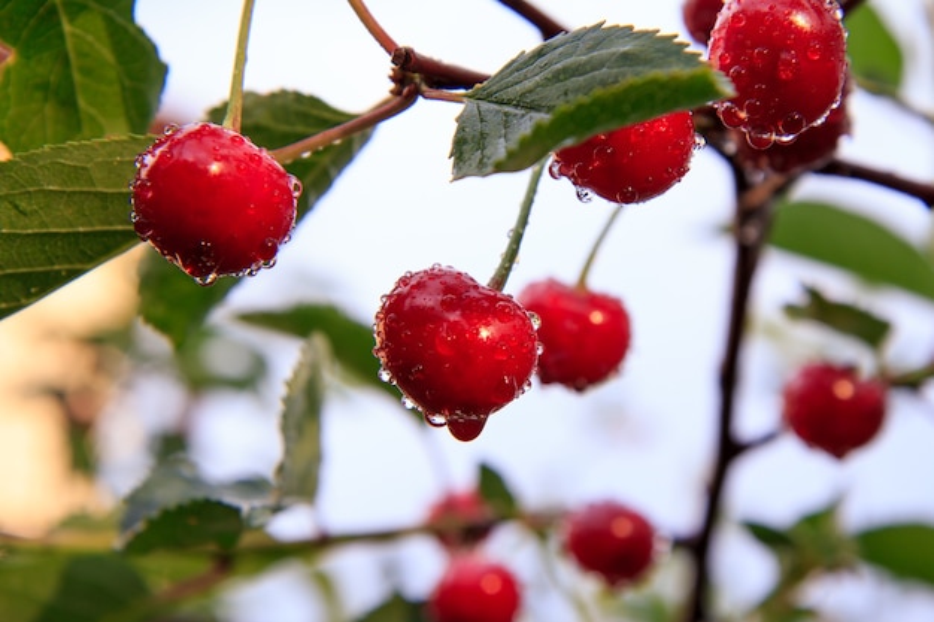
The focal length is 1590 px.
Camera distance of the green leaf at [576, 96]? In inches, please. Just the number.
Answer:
6.9
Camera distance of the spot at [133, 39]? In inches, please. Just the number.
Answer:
9.2
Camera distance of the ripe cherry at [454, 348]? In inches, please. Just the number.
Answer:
7.8
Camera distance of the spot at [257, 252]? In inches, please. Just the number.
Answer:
7.4
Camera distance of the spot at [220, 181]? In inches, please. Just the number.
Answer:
7.2
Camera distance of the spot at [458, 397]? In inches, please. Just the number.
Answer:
7.8
